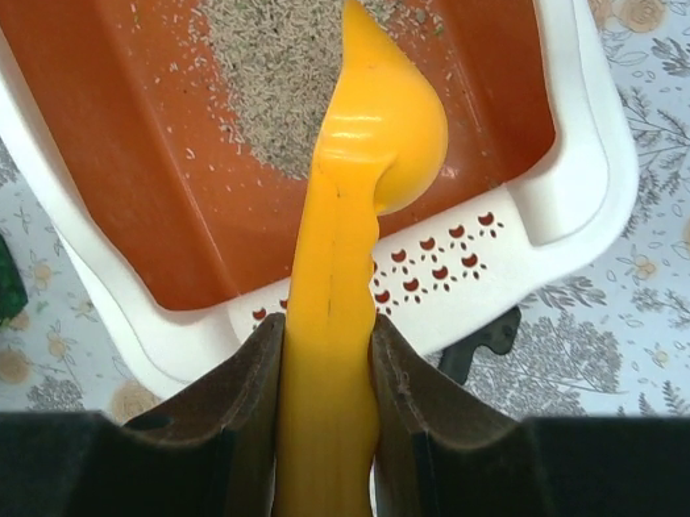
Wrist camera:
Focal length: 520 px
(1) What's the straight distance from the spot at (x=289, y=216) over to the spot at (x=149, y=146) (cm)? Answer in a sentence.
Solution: Taking depth into account, the spot at (x=289, y=216) and the spot at (x=149, y=146) are 10.7 centimetres apart.
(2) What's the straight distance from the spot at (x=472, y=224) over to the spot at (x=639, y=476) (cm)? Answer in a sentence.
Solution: Taking depth into account, the spot at (x=472, y=224) and the spot at (x=639, y=476) are 23.9 centimetres apart.
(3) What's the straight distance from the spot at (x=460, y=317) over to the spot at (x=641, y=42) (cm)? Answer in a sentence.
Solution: Taking depth into account, the spot at (x=460, y=317) and the spot at (x=641, y=42) are 24.2 centimetres apart.
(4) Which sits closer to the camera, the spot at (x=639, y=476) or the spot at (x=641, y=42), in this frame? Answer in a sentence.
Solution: Between the spot at (x=639, y=476) and the spot at (x=641, y=42), the one that comes first in depth is the spot at (x=639, y=476).
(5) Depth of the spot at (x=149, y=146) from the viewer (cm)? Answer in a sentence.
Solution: Relative to the camera, the spot at (x=149, y=146) sits at a depth of 35.3 centimetres.
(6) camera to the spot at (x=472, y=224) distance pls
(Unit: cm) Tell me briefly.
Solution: The spot at (x=472, y=224) is at a depth of 26.5 centimetres.
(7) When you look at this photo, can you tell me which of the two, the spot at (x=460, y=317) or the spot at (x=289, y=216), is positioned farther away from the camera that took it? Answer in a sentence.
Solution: Of the spot at (x=460, y=317) and the spot at (x=289, y=216), the more remote from the camera is the spot at (x=289, y=216).
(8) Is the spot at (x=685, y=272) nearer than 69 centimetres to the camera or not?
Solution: yes
